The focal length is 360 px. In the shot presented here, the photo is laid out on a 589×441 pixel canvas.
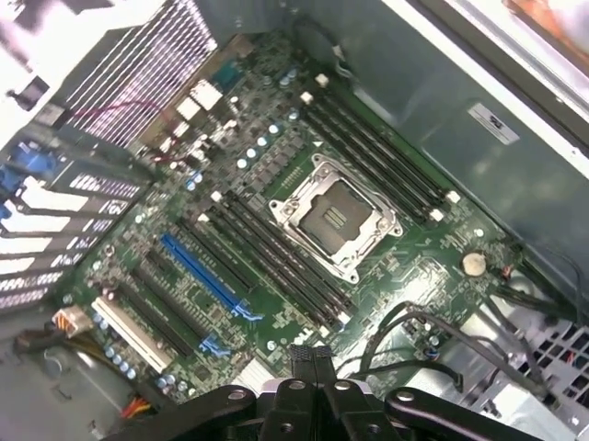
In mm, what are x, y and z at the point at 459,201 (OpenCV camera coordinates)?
(144, -20, 313)

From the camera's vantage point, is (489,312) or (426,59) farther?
(489,312)

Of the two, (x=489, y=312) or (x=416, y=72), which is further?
(x=489, y=312)

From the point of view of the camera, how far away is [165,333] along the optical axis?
1.033 ft

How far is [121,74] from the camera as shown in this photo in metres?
0.228

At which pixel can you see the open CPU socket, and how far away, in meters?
(335, 215), 0.317 meters

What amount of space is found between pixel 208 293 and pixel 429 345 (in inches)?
7.80

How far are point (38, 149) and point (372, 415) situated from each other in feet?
0.740

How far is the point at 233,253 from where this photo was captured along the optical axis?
320 mm

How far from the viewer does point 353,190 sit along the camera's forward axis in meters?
0.313

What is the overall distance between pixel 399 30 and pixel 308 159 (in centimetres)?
14.7

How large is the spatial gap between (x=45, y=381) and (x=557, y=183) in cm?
36.5

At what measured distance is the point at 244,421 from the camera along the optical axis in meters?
0.089

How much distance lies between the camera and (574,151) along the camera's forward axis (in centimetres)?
16.6

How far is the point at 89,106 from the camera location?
8.62 inches

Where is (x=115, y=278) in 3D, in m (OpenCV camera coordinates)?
(-0.162, 0.049, 0.328)

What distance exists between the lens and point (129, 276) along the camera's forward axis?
32.8 centimetres
